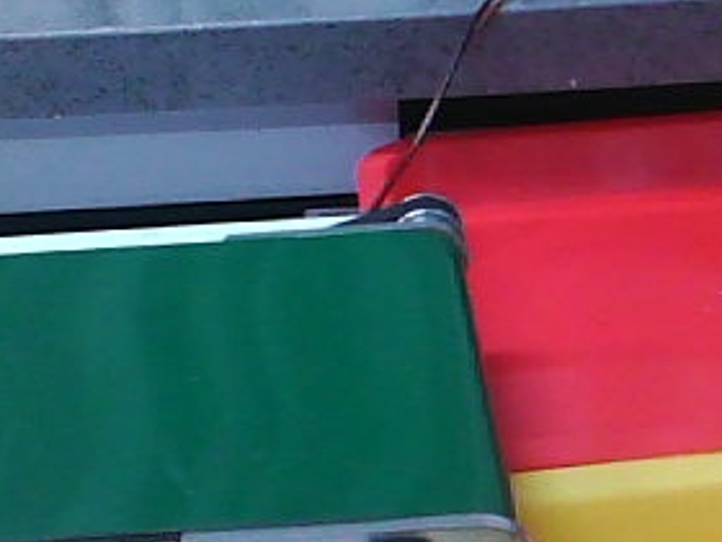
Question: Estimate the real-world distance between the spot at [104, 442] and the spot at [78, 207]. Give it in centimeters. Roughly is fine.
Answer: 30 cm

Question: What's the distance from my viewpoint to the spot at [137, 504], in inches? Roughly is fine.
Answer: 12 in

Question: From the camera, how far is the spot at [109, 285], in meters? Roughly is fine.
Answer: 0.40 m

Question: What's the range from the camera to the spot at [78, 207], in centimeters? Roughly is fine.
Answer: 60 cm

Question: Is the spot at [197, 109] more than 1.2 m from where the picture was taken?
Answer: No

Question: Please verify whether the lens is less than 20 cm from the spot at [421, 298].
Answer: No

